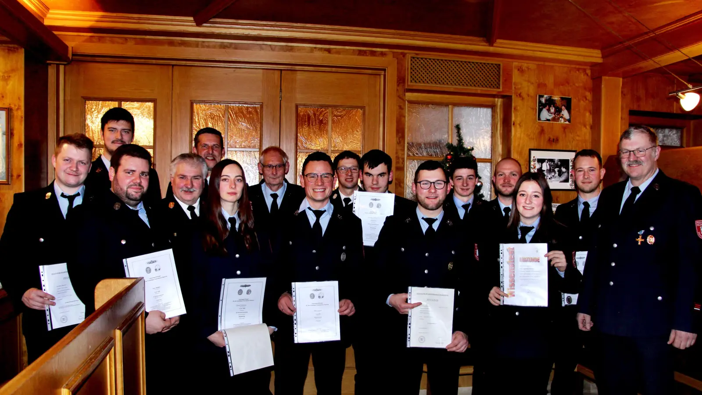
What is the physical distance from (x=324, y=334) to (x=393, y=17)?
326 cm

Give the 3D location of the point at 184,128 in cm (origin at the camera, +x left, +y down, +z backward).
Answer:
(176, -73, -471)

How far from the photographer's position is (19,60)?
3990 mm

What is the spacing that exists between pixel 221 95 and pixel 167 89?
56 centimetres

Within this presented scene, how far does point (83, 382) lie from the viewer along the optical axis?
0.81 metres

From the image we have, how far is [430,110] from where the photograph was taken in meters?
5.33

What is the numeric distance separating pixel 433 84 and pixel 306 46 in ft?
4.85

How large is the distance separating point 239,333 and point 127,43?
3639 mm

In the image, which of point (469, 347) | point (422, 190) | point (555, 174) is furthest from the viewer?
point (555, 174)

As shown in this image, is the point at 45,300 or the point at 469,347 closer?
the point at 45,300

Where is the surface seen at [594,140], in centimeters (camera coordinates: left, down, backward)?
(-301, -71, -551)

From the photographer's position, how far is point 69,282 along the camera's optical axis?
7.48 ft

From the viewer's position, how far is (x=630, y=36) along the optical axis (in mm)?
4785

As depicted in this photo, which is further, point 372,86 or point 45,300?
point 372,86

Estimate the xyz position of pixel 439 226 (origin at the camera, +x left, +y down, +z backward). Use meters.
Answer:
(-0.51, 0.17, -2.58)

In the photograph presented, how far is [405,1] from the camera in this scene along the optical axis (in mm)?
4086

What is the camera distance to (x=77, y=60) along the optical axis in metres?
4.53

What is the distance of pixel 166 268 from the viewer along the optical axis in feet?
7.05

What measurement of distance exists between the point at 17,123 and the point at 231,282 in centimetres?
317

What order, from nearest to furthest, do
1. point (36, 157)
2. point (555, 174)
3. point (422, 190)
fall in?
point (422, 190)
point (36, 157)
point (555, 174)

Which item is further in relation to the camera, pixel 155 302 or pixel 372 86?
pixel 372 86

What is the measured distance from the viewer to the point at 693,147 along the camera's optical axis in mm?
5074

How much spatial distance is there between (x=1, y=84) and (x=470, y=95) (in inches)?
186
